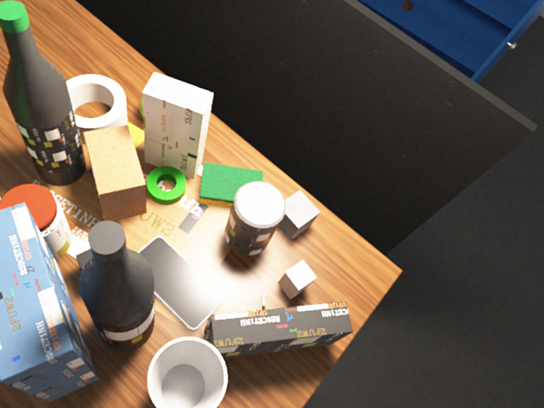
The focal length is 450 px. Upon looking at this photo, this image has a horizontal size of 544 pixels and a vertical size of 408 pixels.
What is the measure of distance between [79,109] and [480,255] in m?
1.725

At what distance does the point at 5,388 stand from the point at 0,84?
0.505 meters

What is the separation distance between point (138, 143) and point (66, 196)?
0.490 ft

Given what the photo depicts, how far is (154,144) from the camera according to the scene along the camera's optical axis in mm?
694

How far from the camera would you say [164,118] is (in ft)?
2.074

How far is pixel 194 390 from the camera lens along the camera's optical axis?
0.597 meters

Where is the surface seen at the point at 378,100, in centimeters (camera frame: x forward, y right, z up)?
(91.7, 21.1, 20.7)

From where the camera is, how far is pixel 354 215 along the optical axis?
1.202m

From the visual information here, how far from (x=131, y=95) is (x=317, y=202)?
15.25 inches

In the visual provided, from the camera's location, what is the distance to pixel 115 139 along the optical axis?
2.125ft

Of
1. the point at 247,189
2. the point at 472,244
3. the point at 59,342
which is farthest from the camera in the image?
the point at 472,244

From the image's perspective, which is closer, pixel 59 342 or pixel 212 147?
pixel 59 342

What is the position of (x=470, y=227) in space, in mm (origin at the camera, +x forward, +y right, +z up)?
(2006, 846, -99)

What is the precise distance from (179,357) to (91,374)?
111mm

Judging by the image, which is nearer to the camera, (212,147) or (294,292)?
(294,292)

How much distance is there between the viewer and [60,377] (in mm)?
466

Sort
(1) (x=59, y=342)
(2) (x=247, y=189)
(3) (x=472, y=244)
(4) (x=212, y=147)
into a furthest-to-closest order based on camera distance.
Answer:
(3) (x=472, y=244)
(4) (x=212, y=147)
(2) (x=247, y=189)
(1) (x=59, y=342)

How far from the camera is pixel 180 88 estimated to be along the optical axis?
61.4cm

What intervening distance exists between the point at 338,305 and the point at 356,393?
109.8 centimetres

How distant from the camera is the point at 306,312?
596 mm

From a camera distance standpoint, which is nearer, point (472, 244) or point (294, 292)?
point (294, 292)

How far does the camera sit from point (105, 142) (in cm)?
64.1

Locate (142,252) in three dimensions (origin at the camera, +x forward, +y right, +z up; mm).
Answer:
(664, -193, -73)
